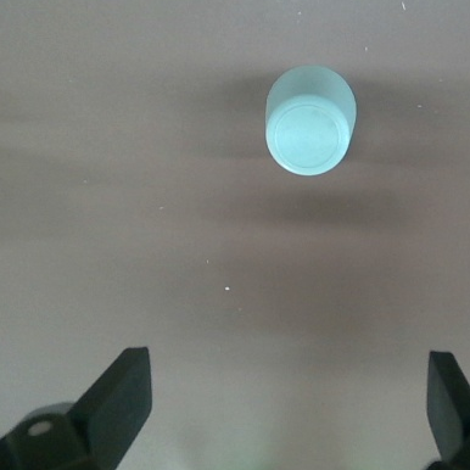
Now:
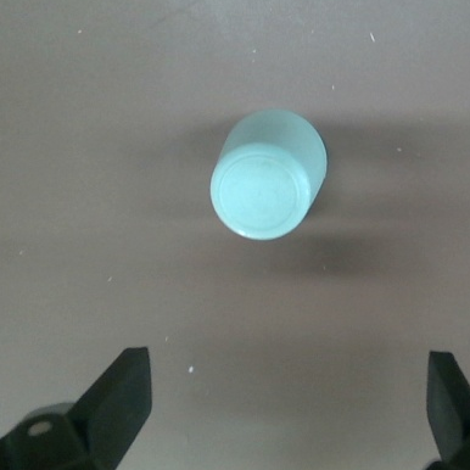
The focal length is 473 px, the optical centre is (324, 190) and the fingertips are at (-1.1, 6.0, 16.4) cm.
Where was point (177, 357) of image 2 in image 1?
[216, 277]
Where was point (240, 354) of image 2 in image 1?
[270, 278]
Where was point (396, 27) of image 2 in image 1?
out of view
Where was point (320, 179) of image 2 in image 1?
[352, 128]
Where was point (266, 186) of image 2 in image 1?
[313, 131]
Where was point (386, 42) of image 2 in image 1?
[415, 10]
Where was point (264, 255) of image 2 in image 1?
[295, 193]
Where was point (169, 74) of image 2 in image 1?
[224, 30]
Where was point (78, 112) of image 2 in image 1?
[141, 60]
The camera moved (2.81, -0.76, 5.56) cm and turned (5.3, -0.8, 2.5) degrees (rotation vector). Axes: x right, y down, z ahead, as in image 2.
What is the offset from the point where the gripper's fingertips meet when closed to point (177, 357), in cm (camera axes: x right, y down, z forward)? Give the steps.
Same point in image 1: (216, 277)
Lens distortion: small
With the camera's turn undone = (216, 277) rotated by (-5.3, 0.8, -2.5) degrees = (226, 327)
Shift in x = 226 - 177 = 49 px
Pixels from centre = 226 - 324 = -98 px
Depth = (focal length * move right - pixels from centre * move ahead) / shift = (473 * 2.81 - (-98) * 5.56) / 49 = (1329.13 - (-544.88)) / 49 = 1874.01 / 49 = 38.2 cm
Right of the camera: about -12.0 cm
Down from the camera: about 13.6 cm
Offset = (right, down, depth) - fingertips = (-12.0, 13.6, 38.2) - (-1.1, 6.0, 16.4) = (-10.9, 7.6, 21.8) cm
If I closed now, would that point be between the fingertips? no
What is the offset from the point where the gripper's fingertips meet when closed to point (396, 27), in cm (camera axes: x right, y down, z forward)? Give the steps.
Same point in image 1: out of view, so can't triangulate
Depth: about 31.3 cm
Right of the camera = (x - centre x) * depth / focal length = (396 - 324) * 31.3 / 473 = 4.8 cm
Down from the camera = (y - centre y) * depth / focal length = (27 - 190) * 31.3 / 473 = -10.8 cm
Offset = (right, down, depth) - fingertips = (4.8, -10.8, 31.3) - (-1.1, 6.0, 16.4) = (5.9, -16.8, 14.9) cm
If I closed now, would that point be between the fingertips? no
